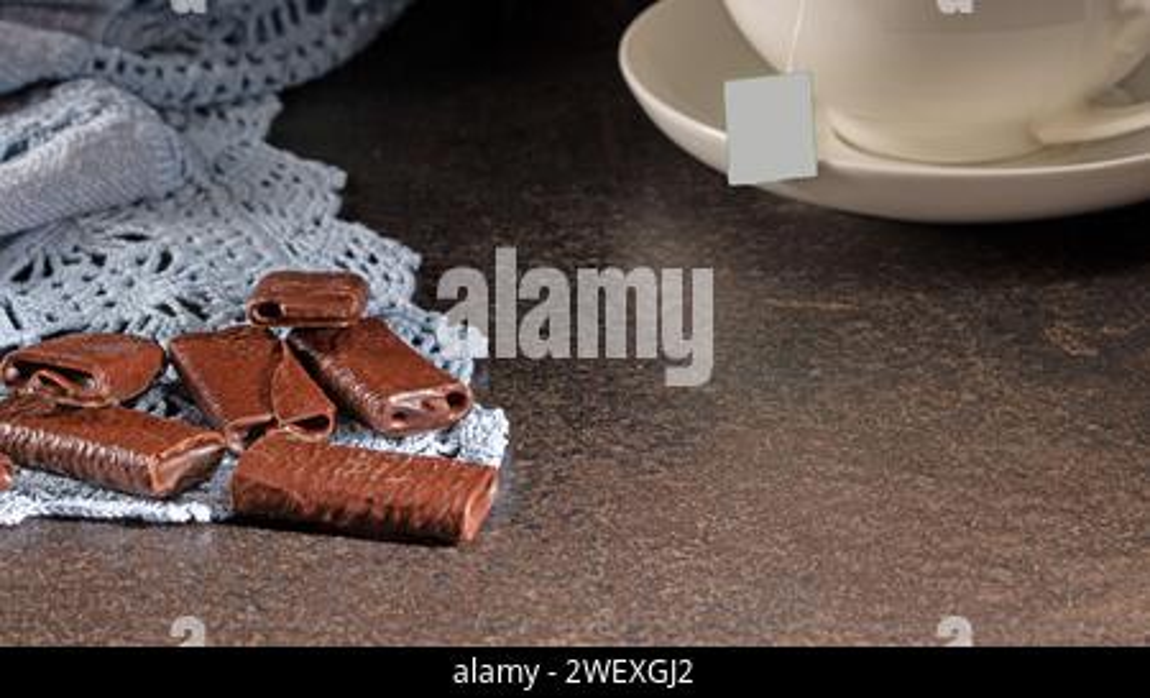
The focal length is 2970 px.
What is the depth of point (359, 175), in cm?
86.1
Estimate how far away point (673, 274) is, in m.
0.79
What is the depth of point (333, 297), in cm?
73.3
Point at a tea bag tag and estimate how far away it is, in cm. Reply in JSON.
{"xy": [770, 129], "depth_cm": 76.0}
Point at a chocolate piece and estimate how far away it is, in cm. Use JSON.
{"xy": [364, 489], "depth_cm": 67.0}
